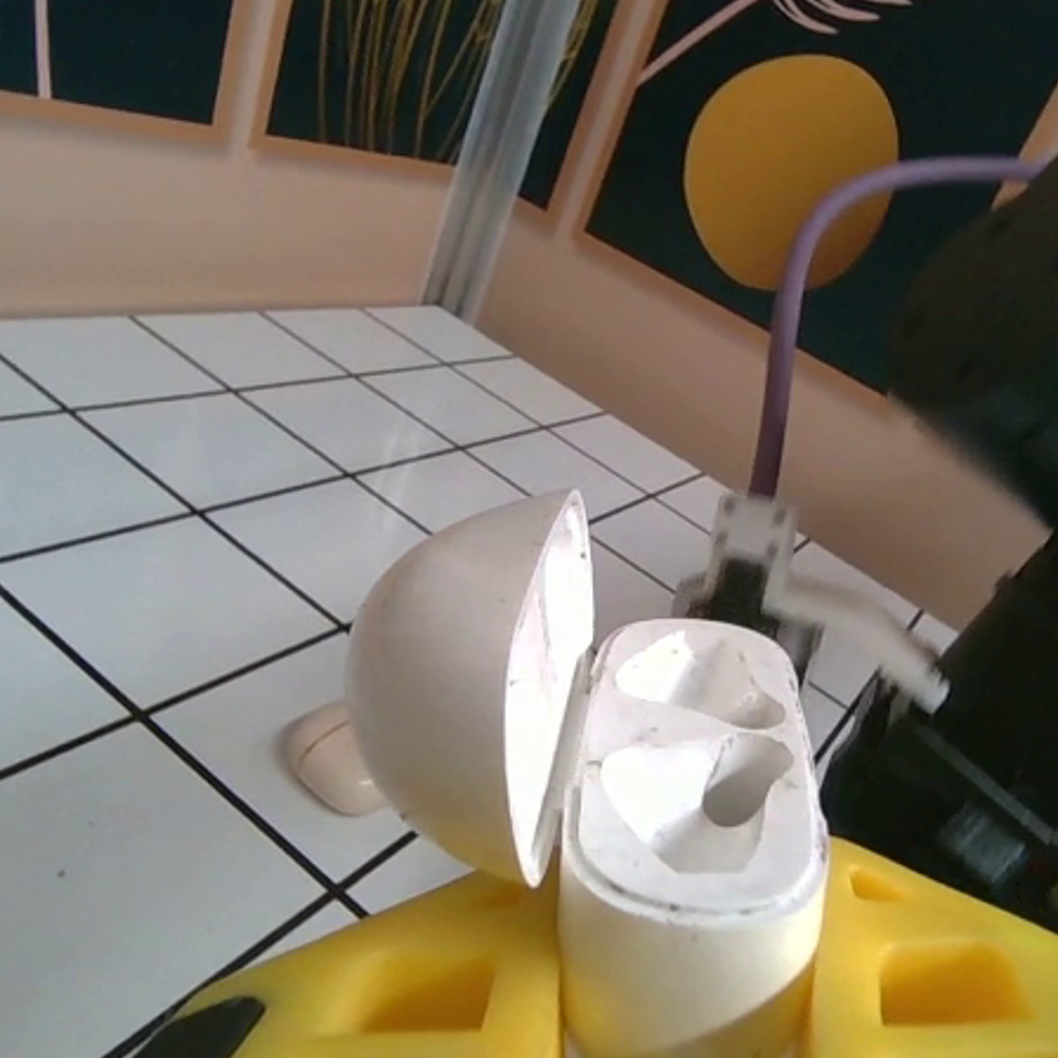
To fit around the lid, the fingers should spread 18 mm.
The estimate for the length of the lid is 29 mm.
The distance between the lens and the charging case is 75 mm.
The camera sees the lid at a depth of 68 mm.
